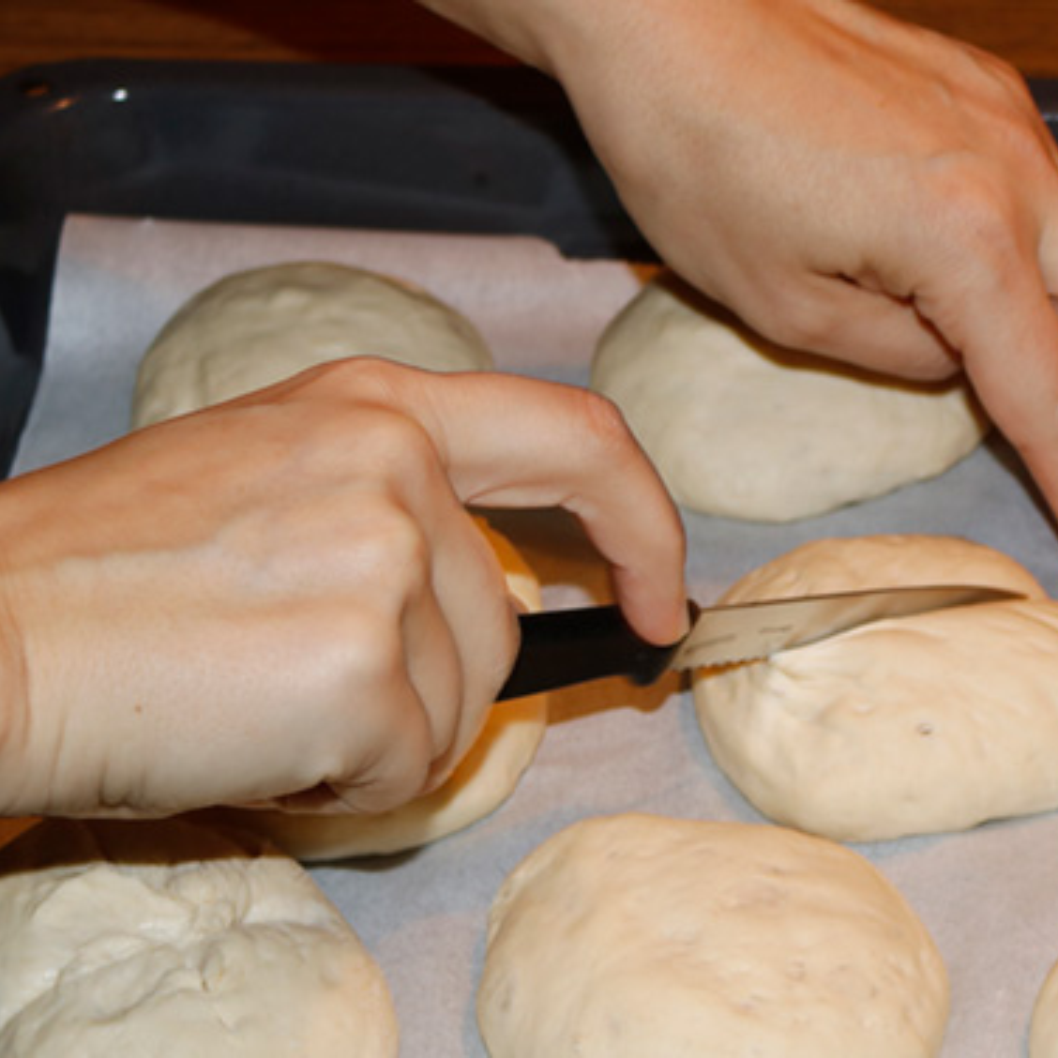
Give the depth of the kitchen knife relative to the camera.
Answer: Looks like 541 millimeters.
